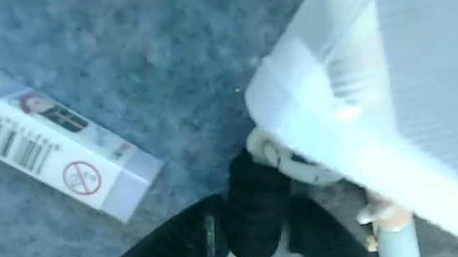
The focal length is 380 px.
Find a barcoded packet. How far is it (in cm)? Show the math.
Pixel: (21, 126)
Endpoints: (32, 176), (69, 109)
Apparent size = √((69 − 32)² + (176 − 109)²) = 77 px
Real size ≈ 2.0 cm
Distance from the camera = focal length × real size ÷ apparent size = 380 × 2.0 ÷ 77 = 9.9 cm
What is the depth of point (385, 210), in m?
0.11
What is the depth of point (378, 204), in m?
0.11
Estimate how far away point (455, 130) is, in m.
0.11
